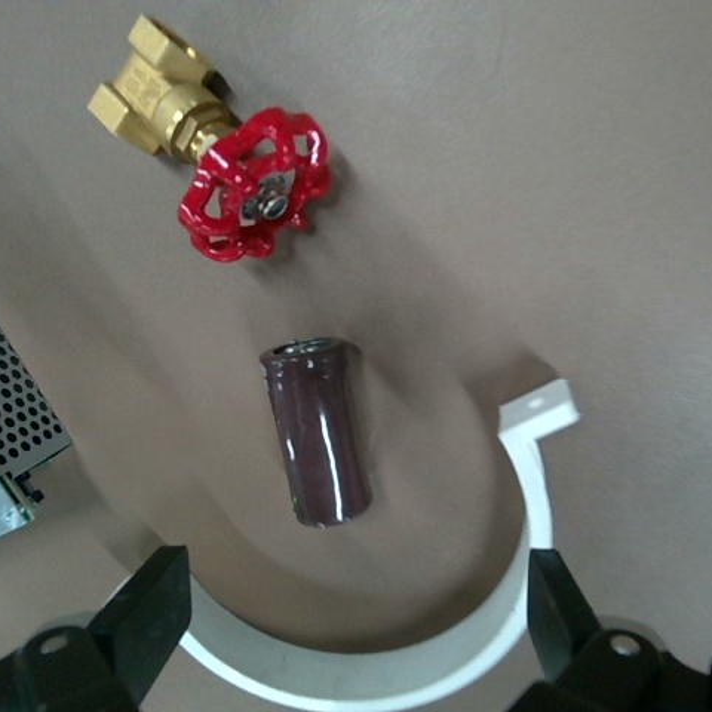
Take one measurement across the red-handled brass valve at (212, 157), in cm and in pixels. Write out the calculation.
True span ~ 7.1 cm
Edges: (100, 88), (303, 214)
Span in pixels = sqrt((303 - 100)**2 + (214 - 88)**2) = 239 px
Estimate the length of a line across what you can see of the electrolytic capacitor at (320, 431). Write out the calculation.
True span ~ 2.6 cm
Edges: (280, 441), (355, 424)
Span in pixels = sqrt((355 - 280)**2 + (441 - 424)**2) = 77 px
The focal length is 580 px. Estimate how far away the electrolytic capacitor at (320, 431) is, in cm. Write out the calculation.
Depth = focal length * true span / span in pixels = 580 * 2.6 / 77 = 19.6 cm
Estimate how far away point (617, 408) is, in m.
0.204
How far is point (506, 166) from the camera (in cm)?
18.7
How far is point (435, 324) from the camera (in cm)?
20.4
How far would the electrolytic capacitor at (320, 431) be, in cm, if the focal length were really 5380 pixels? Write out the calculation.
Depth = focal length * true span / span in pixels = 5380 * 2.6 / 77 = 181.7 cm
